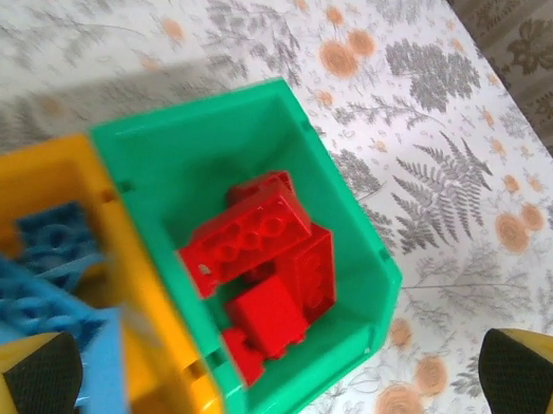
Prompt: how far away is the surface at (118, 375) from the camera in this shot
Response: Roughly 20.3 cm.

Prompt: Compute the depth of the orange bin @ (3, 183) in camera coordinates.
Response: Roughly 17.6 cm.

Prompt: What's the depth of the surface at (397, 315) in this frame?
Response: Roughly 32.0 cm.

Prompt: Taking depth into account, what's the distance between the orange bin @ (3, 183) and the surface at (167, 232)?
Response: Roughly 10.6 cm.

Prompt: Is the green bin @ (199, 158) in excess of 45 cm from the lens?
Response: No.

Prompt: If you measured from the camera, would the surface at (521, 265) or the surface at (167, 232) be closer?
Response: The surface at (167, 232).

Prompt: Tell me the distance from the viewpoint to the surface at (100, 60).
Response: Roughly 29.5 cm.

Prompt: I'd like the distance from the camera to the surface at (129, 59).
Response: Roughly 30.4 cm.

